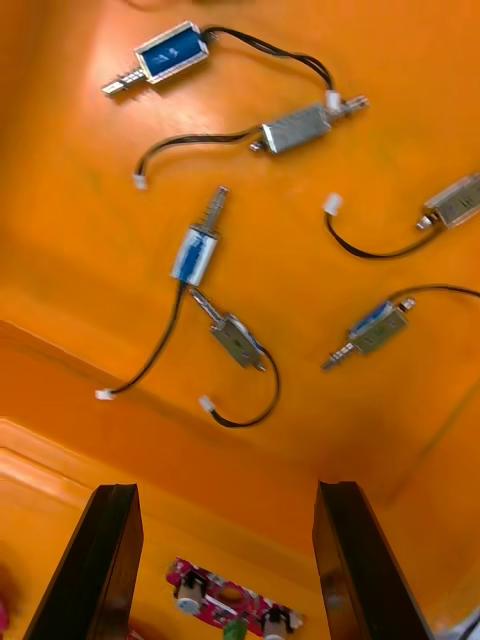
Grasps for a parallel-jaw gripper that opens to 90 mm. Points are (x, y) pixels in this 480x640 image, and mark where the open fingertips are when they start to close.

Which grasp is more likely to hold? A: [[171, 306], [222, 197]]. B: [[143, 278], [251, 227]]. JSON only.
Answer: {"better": "B", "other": "too_narrow"}

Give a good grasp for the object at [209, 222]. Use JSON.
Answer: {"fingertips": [[163, 239], [227, 267]]}

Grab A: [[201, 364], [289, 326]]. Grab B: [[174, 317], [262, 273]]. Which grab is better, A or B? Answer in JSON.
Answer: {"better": "A", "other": "blocked"}

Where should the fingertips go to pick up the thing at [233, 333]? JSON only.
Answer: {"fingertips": [[206, 348], [254, 307]]}

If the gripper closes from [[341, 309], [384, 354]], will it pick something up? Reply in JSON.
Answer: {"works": true}

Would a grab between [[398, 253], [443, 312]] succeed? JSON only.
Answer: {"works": false, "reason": "misses"}

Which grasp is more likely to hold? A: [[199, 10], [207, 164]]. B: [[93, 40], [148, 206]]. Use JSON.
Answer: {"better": "A", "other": "slips"}

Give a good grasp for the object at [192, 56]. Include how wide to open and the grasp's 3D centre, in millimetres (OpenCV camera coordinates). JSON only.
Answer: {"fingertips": [[217, 5], [254, 181]], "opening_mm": 80, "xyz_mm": [3, -103, 189]}

